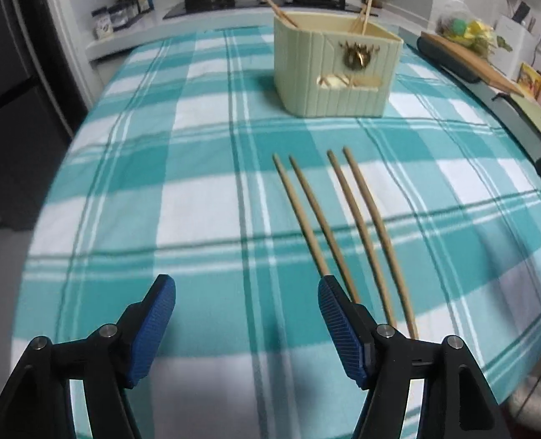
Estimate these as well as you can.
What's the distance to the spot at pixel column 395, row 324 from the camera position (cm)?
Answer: Looks like 17.6 centimetres.
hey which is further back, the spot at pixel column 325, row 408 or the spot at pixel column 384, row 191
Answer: the spot at pixel column 384, row 191
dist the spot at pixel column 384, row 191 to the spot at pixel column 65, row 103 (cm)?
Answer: roughly 88.5 centimetres
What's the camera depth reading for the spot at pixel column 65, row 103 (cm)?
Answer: Approximately 55.7 centimetres.
